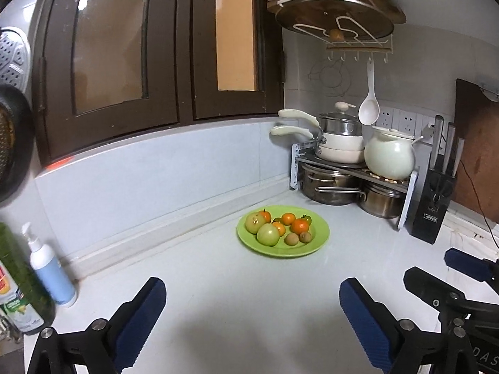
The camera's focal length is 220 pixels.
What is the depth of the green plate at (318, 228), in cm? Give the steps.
Actual size ~ 22.1 cm
Edge pixels: (236, 229), (329, 233)
Apparent size = sqrt((329 - 236)**2 + (233 - 229)**2) = 93 px
Distance from the camera = focal length * actual size / apparent size = 220 * 22.1 / 93 = 52.3 cm
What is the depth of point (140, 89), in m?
0.403
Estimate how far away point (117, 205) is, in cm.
40.5
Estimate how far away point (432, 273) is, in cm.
35.6
